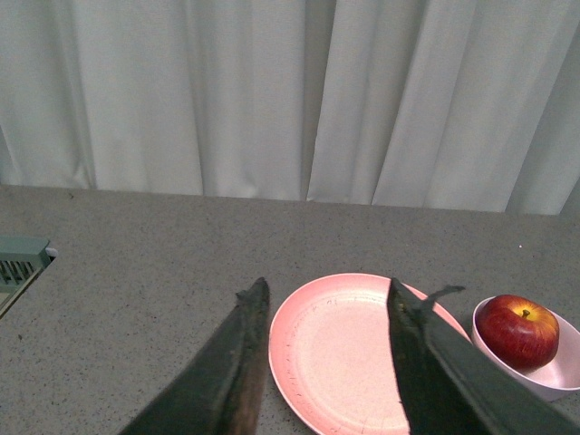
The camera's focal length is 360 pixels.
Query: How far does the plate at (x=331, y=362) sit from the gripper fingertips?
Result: Something like 32.6 centimetres.
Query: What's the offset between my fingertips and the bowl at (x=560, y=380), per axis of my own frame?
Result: Travel 28.2 centimetres to the right, 27.3 centimetres down and 17.0 centimetres forward.
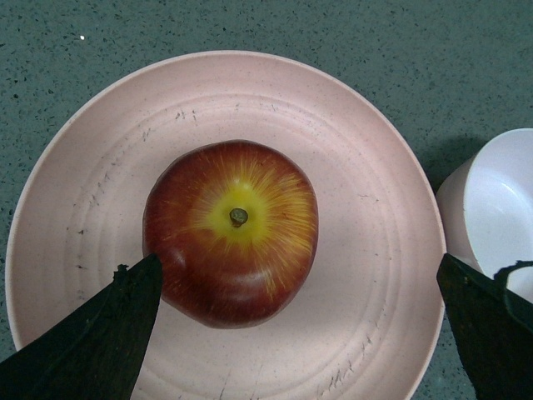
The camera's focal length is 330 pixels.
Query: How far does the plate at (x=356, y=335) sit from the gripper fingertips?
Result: Something like 11.5 centimetres.
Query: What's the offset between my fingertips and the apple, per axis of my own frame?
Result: Travel 2.3 centimetres to the left, 0.1 centimetres up and 2.4 centimetres forward.
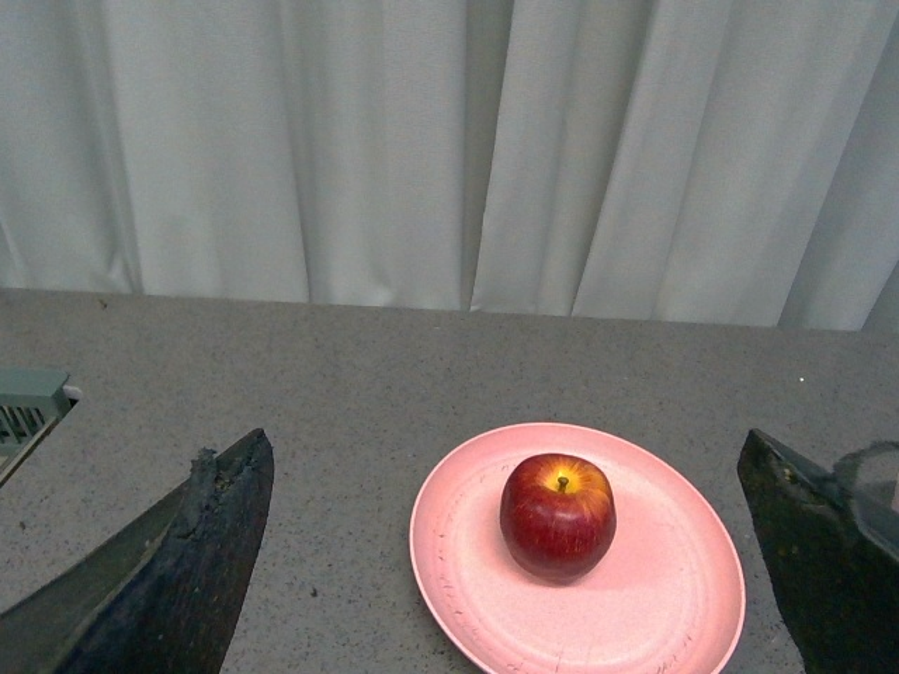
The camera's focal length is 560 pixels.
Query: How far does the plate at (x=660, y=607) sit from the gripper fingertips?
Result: Something like 34.0 centimetres.
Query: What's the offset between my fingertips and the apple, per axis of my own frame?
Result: Travel 5.8 centimetres to the right, 19.6 centimetres down and 17.6 centimetres forward.
